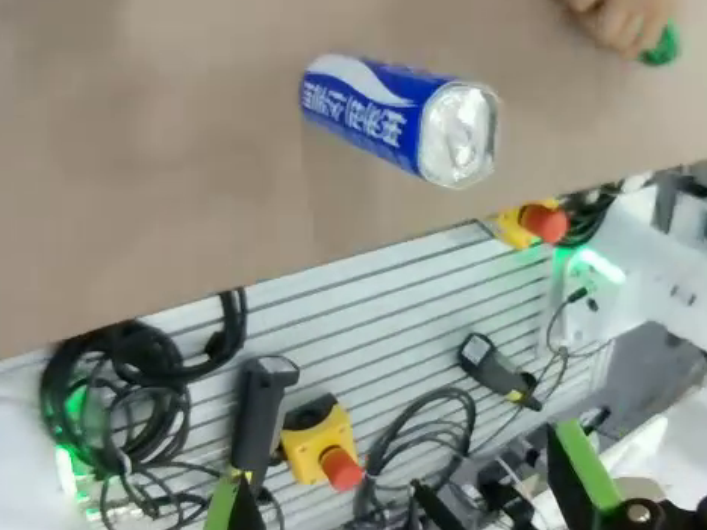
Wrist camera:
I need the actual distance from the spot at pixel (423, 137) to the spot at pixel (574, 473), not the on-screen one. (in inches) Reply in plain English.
The vector from the spot at pixel (423, 137) to the spot at pixel (574, 473) has a length of 6.6 inches.
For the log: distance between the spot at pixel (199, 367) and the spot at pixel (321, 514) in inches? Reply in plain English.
Measured in 3D, the distance from the spot at pixel (199, 367) to the spot at pixel (321, 514) is 14.1 inches.
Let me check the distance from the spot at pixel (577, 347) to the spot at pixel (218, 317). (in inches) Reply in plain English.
The distance from the spot at pixel (577, 347) to the spot at pixel (218, 317) is 23.0 inches.
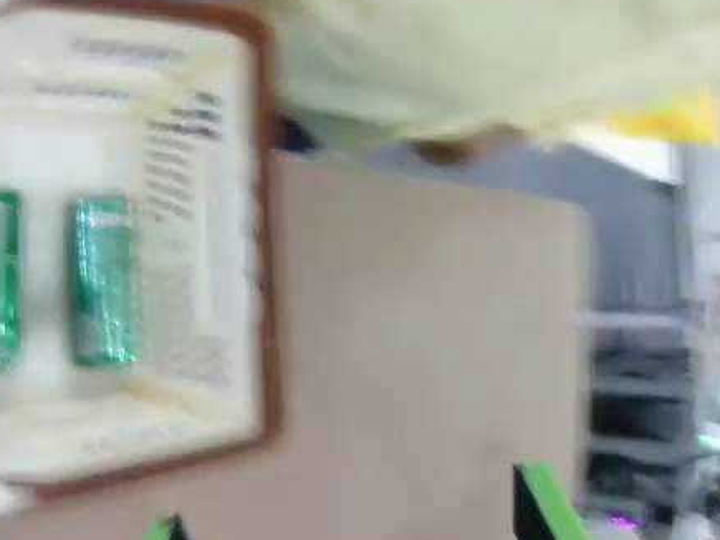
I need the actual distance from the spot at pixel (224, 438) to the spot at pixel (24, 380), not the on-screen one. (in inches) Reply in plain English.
The vector from the spot at pixel (224, 438) to the spot at pixel (24, 380) has a length of 8.1 inches.
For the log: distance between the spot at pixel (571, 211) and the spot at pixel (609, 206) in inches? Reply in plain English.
Measured in 3D, the distance from the spot at pixel (571, 211) to the spot at pixel (609, 206) is 88.1 inches.
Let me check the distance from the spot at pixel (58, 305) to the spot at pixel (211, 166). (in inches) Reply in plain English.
The distance from the spot at pixel (58, 305) to the spot at pixel (211, 166) is 7.0 inches.
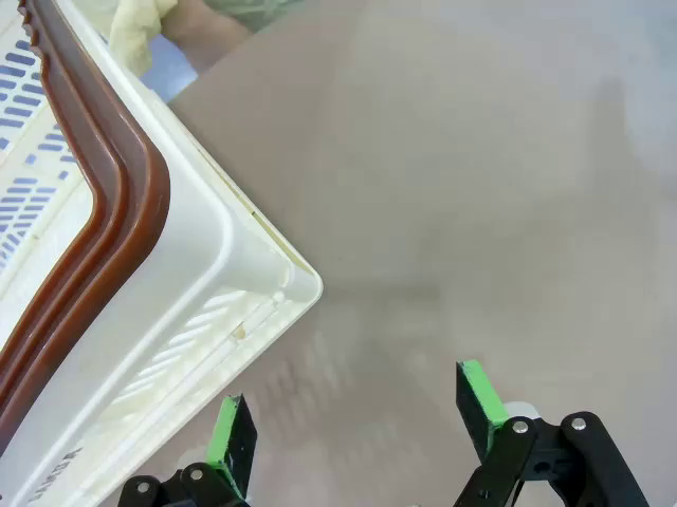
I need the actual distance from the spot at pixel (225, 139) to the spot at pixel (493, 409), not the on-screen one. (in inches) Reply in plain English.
The vector from the spot at pixel (225, 139) to the spot at pixel (493, 409) has a length of 11.2 inches.
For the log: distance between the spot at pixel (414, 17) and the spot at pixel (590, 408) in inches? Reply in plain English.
Measured in 3D, the distance from the spot at pixel (414, 17) to the spot at pixel (590, 408) is 14.2 inches.
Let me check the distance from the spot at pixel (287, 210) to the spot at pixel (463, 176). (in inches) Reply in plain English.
The distance from the spot at pixel (287, 210) to the spot at pixel (463, 176) is 5.3 inches.
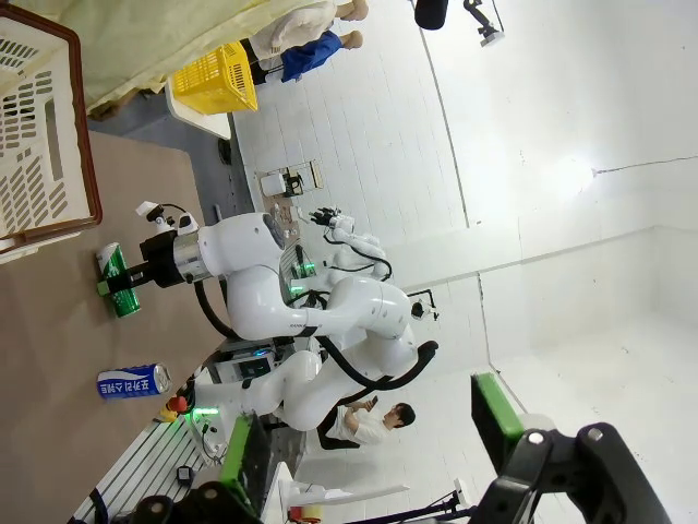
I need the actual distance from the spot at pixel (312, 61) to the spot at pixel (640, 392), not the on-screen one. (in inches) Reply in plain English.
The vector from the spot at pixel (312, 61) to the spot at pixel (640, 392) has a length of 172.0 inches.
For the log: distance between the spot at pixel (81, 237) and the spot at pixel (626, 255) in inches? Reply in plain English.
Measured in 3D, the distance from the spot at pixel (81, 237) to the spot at pixel (626, 255) is 213.3 inches.
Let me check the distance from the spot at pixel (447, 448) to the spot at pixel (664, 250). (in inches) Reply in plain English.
The distance from the spot at pixel (447, 448) to the spot at pixel (664, 250) is 147.4 inches.
